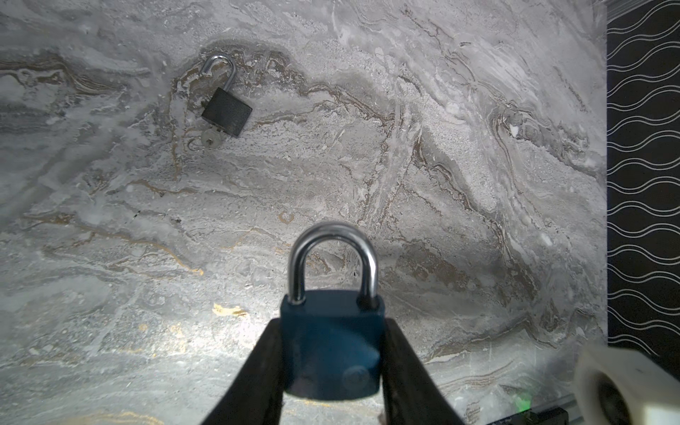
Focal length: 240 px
If a divider were set up midway between the black padlock near <227, 112> and the dark blue padlock near <331, 322>, which compartment would the black padlock near <227, 112> end up in, from the camera's view: left or right?
Answer: left
Which of the silver shackle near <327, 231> or the dark blue padlock near <331, 322> sits with a smaller gap to the image's upper border?
Answer: the silver shackle
Which way does the dark blue padlock near <331, 322> slide in the picture if it's pulled away from the black padlock near <227, 112>, right or left?
Answer: right
Under the rule 'ignore the silver shackle unless it is the nearer of it and the black padlock near <227, 112> to the lens', is the silver shackle ignored?
Answer: no
Does the black padlock near <227, 112> miss out on being the less distant of it and the silver shackle from the lens?
Answer: yes
